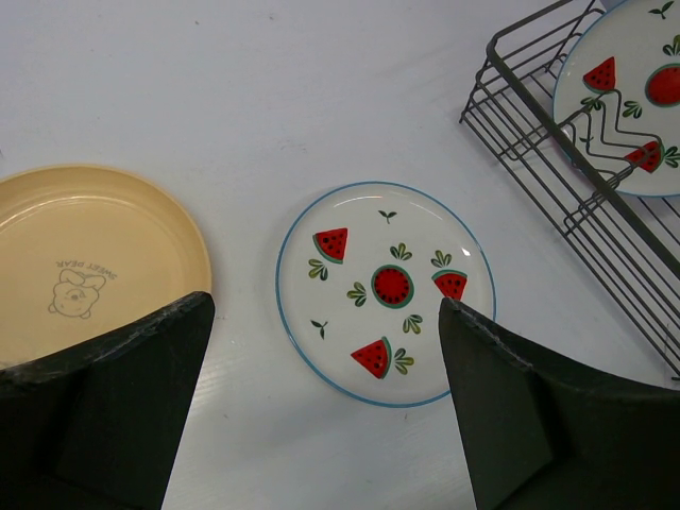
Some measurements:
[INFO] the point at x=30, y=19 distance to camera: 390 millimeters
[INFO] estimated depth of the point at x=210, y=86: 413 millimeters
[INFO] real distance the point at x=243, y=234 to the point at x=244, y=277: 40 millimeters
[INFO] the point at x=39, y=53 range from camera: 381 millimeters
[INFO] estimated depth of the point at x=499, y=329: 110 millimeters
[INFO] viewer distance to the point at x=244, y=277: 358 millimeters
